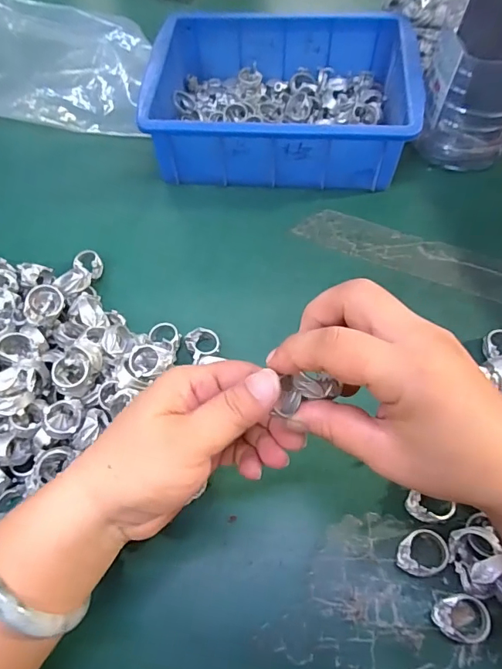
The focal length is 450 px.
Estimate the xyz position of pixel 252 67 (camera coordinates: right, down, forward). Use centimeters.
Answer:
(0.1, -28.9, 48.9)

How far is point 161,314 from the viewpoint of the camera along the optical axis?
374mm

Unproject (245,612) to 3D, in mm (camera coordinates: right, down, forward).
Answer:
(-3, 169, 272)

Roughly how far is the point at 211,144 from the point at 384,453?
0.311 meters

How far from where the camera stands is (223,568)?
0.284 m

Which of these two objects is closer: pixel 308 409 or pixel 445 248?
pixel 308 409

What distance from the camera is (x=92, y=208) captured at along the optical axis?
438 mm

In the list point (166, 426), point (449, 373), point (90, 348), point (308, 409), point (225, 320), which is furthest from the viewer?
point (225, 320)

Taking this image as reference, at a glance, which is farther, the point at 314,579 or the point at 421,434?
the point at 314,579

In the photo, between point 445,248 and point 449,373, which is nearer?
point 449,373

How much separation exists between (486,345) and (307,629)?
23.4cm

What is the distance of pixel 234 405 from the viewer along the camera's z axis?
208mm

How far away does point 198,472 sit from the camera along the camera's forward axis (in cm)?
20.4

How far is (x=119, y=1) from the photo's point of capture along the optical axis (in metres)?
0.645

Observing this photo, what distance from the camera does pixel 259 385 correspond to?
0.212 m

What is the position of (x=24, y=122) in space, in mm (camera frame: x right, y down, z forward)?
(-257, -241, 506)

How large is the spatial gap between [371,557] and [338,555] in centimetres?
2.1

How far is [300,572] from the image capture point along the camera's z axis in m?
0.282

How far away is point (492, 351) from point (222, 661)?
0.276 metres

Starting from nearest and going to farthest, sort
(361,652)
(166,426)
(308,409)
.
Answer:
(166,426), (308,409), (361,652)

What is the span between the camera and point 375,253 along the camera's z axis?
1.304 ft

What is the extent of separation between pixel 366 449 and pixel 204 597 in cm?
15.4
